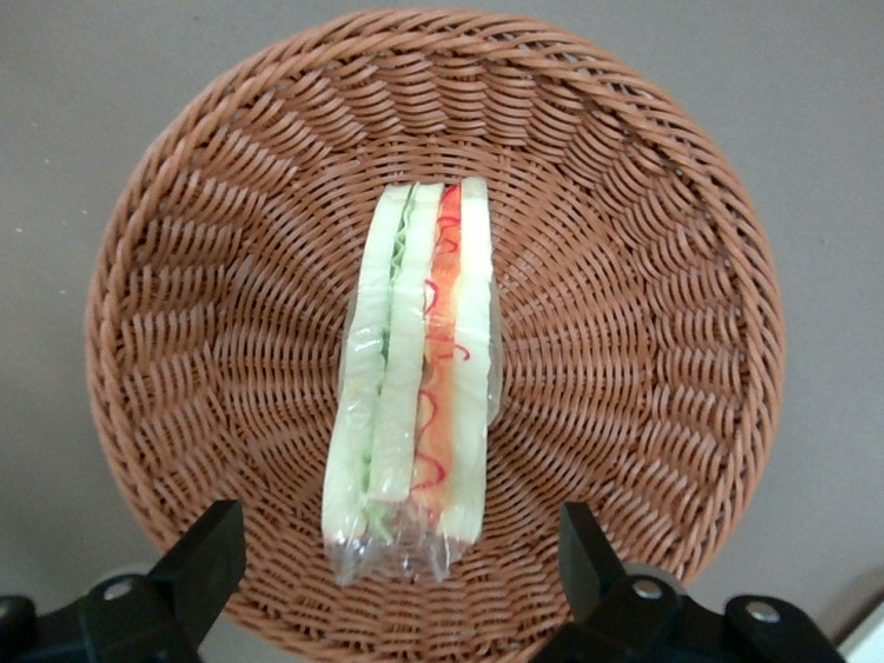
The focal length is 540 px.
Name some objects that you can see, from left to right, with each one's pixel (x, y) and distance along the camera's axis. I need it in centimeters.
- wrapped sandwich: [419, 390]; 17.1 cm
- brown wicker basket: [640, 299]; 25.8 cm

